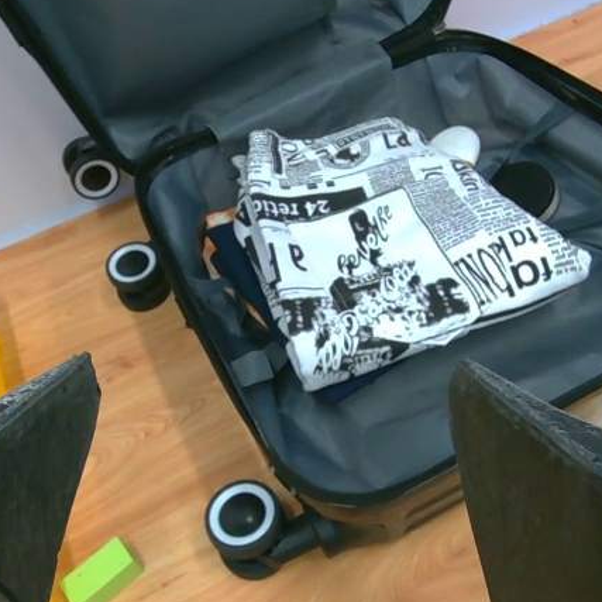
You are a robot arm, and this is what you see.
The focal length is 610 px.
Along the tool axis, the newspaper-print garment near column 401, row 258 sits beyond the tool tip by 0.246m.
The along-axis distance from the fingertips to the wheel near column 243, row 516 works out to 0.067m.
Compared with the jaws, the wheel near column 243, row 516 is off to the left.
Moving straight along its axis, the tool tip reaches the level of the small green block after 0.035m.
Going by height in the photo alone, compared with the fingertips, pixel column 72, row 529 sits lower.
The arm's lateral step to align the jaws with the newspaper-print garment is 0.097m to the right.
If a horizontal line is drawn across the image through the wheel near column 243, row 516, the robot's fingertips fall above it.
